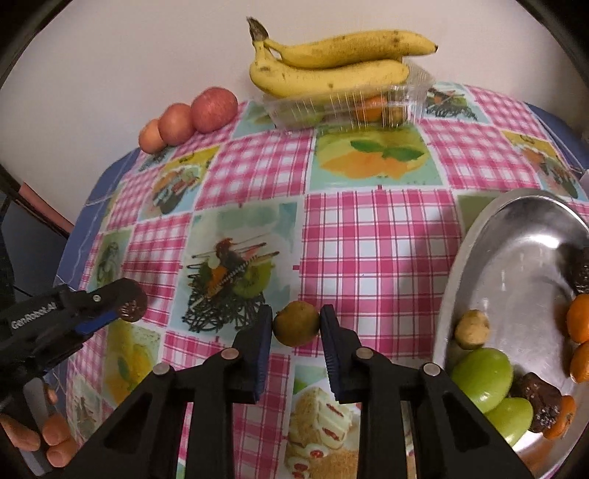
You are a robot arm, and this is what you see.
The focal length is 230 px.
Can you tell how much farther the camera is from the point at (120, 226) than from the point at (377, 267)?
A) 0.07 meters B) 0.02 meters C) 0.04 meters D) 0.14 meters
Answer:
D
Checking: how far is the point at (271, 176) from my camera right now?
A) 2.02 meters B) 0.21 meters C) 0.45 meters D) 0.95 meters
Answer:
B
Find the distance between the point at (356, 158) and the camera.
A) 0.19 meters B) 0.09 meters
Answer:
A
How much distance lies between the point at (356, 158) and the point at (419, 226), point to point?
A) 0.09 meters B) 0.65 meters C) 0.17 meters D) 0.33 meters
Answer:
A
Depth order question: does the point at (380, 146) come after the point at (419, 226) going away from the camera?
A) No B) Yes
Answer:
B
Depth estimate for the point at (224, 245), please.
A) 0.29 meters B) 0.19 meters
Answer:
B
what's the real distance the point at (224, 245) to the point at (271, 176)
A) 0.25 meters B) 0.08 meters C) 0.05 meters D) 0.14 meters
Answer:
B
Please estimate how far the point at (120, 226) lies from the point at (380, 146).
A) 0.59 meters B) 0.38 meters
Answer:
B
